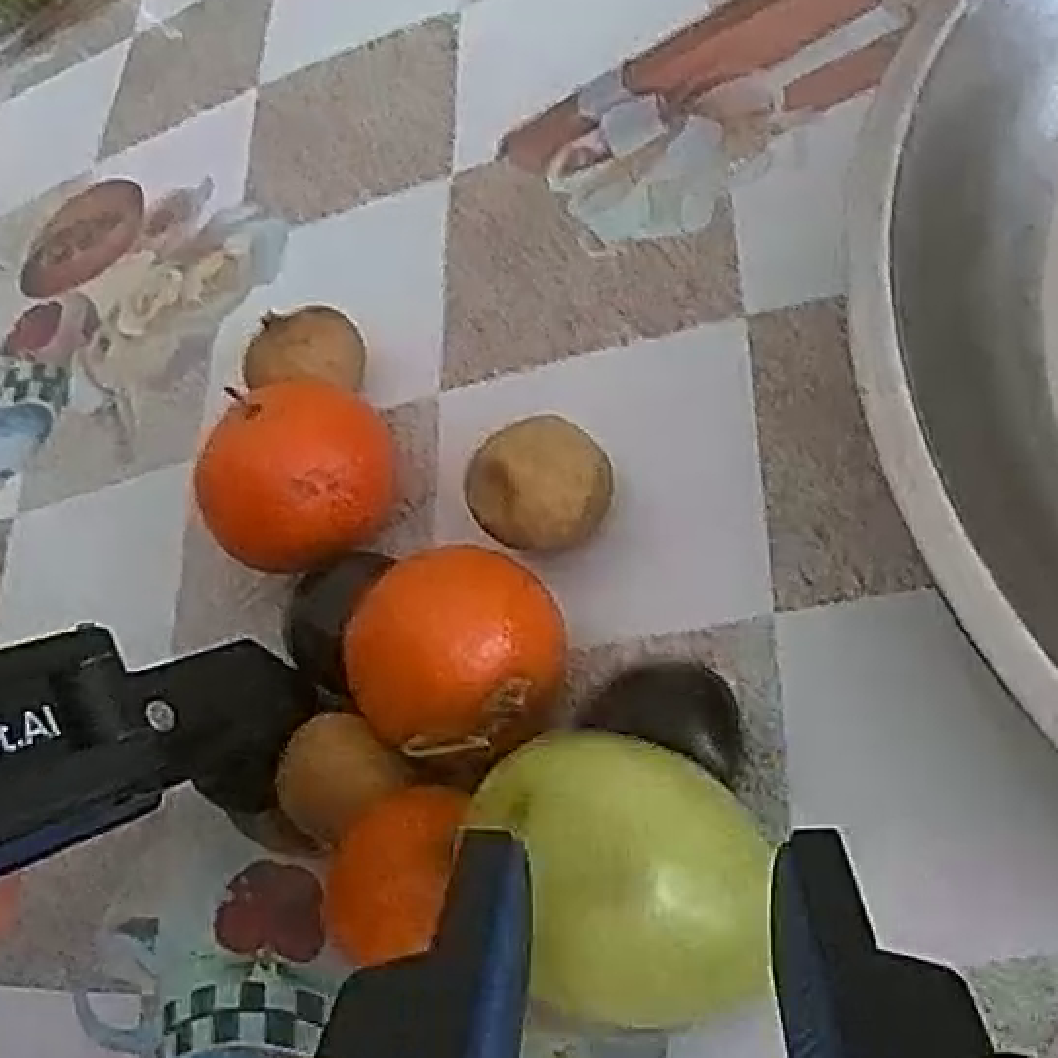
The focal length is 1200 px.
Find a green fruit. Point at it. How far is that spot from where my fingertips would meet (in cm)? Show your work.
Where the fingertips would meet: at (646, 890), depth ≈ 12.9 cm
Green fruit: at (647, 859), depth ≈ 14.8 cm
Forward = object depth - fingertip depth = 14.8 - 12.9 = 1.9 cm
Right of the fingertips ≈ 0.0 cm
Down from the fingertips ≈ 0.1 cm
Total distance = sqrt(forward^2 + right^2 + down^2) = sqrt(1.9^2 + 0.0^2 + 0.1^2) = 1.9 cm
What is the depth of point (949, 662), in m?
0.19
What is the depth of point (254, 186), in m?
0.30
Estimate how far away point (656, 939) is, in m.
0.15
